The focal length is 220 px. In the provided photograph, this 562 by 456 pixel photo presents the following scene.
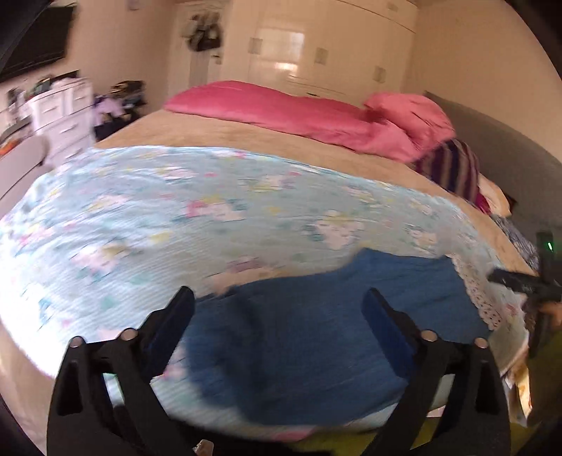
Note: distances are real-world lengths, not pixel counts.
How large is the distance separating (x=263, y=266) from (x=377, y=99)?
39.80 inches

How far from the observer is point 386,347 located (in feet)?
0.25

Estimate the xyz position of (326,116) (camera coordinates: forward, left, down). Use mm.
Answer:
(888, -218, -536)

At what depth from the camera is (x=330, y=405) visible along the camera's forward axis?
0.15 meters

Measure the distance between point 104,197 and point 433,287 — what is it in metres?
0.66

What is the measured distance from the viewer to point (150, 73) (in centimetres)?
191.2

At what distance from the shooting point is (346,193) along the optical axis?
51.8 centimetres

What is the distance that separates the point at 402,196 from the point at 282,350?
583 mm

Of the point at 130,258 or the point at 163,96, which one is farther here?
the point at 163,96

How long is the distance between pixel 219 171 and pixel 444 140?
1.26 m

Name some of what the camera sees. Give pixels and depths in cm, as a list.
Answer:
- light blue cartoon-print sheet [141, 218]: 32.6 cm
- tan blanket [246, 137]: 75.7 cm
- pink duvet [299, 112]: 90.1 cm

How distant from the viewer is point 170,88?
2519 mm

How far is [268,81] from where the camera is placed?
2.17m

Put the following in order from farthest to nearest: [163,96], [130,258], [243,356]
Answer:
[163,96] > [130,258] > [243,356]

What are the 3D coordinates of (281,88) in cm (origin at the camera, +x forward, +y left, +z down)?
(223.6, -3.3, -174.9)

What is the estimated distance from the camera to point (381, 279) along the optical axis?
29.4 cm

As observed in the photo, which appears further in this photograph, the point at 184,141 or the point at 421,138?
the point at 421,138

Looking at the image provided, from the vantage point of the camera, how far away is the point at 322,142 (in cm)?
88.2
